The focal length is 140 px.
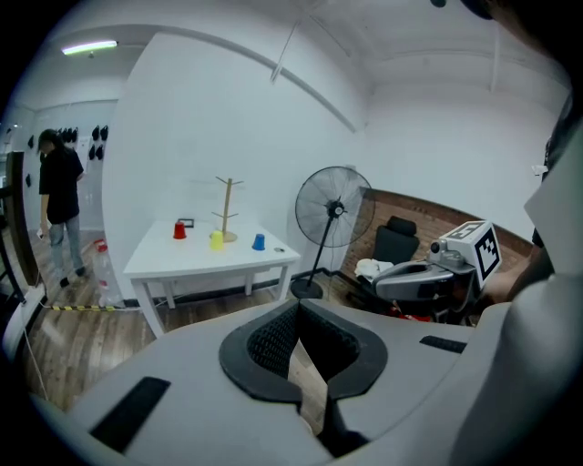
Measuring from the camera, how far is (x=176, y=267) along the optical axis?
416 mm

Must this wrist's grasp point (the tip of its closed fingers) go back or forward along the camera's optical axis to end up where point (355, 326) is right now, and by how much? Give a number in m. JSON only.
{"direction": "back", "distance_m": 0.047}

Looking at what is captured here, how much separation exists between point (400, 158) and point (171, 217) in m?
2.34

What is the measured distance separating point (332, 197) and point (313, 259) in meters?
0.96

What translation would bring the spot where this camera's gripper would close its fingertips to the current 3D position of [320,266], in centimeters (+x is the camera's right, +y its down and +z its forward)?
(38.6, 46.6, 195.1)

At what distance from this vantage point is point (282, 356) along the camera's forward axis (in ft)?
0.25

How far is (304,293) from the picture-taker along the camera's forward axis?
157.9 cm

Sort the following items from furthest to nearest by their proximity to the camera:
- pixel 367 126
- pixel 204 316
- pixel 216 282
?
1. pixel 367 126
2. pixel 216 282
3. pixel 204 316

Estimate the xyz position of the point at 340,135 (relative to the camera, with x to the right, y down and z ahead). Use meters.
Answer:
(0.553, -1.186, 1.420)

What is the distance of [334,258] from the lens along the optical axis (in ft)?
6.82

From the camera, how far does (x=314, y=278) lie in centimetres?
200.8

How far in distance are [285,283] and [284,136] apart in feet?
3.91

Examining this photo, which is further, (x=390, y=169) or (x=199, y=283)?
(x=390, y=169)

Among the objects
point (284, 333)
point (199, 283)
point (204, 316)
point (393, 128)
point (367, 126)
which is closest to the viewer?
point (284, 333)

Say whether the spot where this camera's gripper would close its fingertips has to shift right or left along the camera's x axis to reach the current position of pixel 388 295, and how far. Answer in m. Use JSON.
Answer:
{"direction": "right", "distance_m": 0.112}

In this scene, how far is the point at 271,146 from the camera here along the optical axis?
1030 mm

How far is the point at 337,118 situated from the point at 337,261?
2.00 metres

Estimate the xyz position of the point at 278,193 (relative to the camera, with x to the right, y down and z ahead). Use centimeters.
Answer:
(-15.1, -36.4, 124.0)

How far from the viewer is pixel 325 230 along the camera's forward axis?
143.5 cm

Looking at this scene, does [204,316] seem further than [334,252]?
No

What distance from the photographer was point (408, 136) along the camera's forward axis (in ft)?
3.81

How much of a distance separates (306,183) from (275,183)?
0.28m

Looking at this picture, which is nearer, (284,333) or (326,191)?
(284,333)

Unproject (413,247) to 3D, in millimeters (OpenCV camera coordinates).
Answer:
(1340, 165, 1271)

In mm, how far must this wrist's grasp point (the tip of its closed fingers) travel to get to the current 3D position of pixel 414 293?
133

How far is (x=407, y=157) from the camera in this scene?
4.036 feet

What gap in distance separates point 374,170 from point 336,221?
918 mm
